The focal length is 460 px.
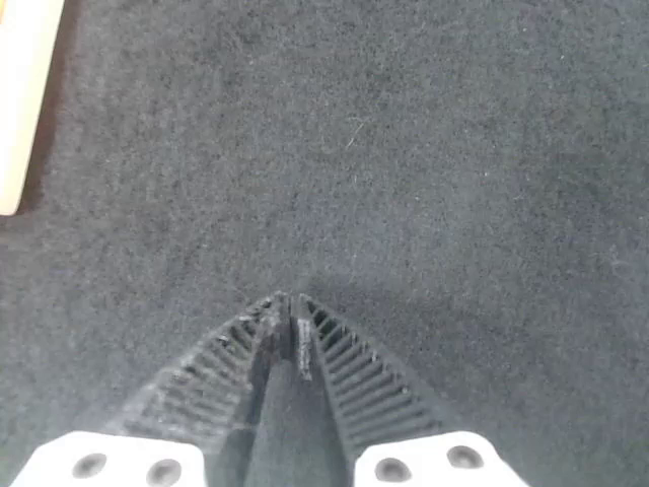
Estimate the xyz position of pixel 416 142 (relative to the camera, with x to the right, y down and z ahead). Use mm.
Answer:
(31, -30, 146)

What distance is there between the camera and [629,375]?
14.9 cm

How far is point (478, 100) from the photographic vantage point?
14.8 cm

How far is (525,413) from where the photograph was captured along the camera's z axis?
0.477ft

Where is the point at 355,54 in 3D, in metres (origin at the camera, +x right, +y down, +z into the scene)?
(0.011, -0.057, 0.145)

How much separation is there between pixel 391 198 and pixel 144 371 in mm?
90

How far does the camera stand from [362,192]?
14.3 centimetres

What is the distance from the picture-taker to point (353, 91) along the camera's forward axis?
0.145 metres

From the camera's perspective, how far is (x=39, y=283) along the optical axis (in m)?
0.134

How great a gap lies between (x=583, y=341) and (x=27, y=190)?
0.578 feet

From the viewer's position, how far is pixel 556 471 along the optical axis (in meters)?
0.145

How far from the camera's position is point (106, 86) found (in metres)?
0.138

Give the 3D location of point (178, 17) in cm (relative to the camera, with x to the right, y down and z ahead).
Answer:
(-4.3, -6.7, 14.1)

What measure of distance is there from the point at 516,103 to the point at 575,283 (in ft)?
0.200

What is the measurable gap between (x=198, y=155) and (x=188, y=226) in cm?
2.2

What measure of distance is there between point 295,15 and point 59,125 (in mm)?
78

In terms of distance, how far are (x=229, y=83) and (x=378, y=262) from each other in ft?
0.235

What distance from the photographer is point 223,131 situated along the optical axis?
0.461ft
